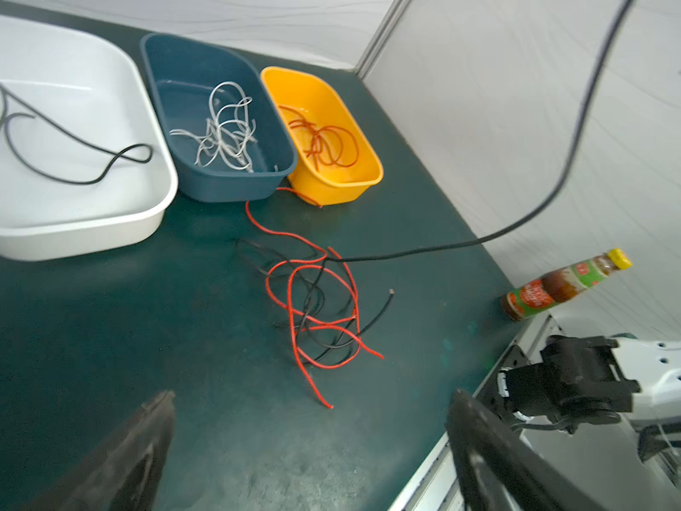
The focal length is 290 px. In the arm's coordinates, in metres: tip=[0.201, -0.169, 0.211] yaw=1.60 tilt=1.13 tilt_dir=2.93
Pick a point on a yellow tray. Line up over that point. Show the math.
Yellow tray: pixel (332, 185)
Where the gripper would land: (196, 442)
Gap right in the image ≈ 0.116 m
Gap up in the image ≈ 0.285 m
Image right, in the arm's axes = (cos(yaw), sin(yaw)) = (cos(1.60), sin(1.60)) = (-0.029, 1.000)
Image up, in the arm's axes = (-sin(yaw), cos(yaw)) = (-1.000, -0.029)
Move = gap right * image right + gap up * image up = 0.116 * (-0.029, 1.000) + 0.285 * (-1.000, -0.029) = (-0.288, 0.108) m
Target = tip + move = (0.201, -0.169) + (-0.288, 0.108) = (-0.087, -0.061) m
Distance to move = sqrt((-0.288)^2 + 0.108^2) = 0.308 m
Lined up before the move (within 0.02 m)? 0.308 >= 0.02, so no
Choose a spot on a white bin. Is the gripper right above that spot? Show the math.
White bin: pixel (11, 47)
Where the gripper would land: (196, 442)
Gap right in the image ≈ -0.261 m
Gap up in the image ≈ 0.323 m
Image right, in the arm's axes = (cos(yaw), sin(yaw)) = (cos(1.60), sin(1.60)) = (-0.029, 1.000)
Image up, in the arm's axes = (-sin(yaw), cos(yaw)) = (-1.000, -0.029)
Move = gap right * image right + gap up * image up = -0.261 * (-0.029, 1.000) + 0.323 * (-1.000, -0.029) = (-0.315, -0.270) m
Target = tip + move = (0.201, -0.169) + (-0.315, -0.270) = (-0.114, -0.439) m
Distance to move = sqrt((-0.315)^2 + (-0.270)^2) = 0.415 m
Lined up (within 0.02 m)? 0.415 >= 0.02, so no
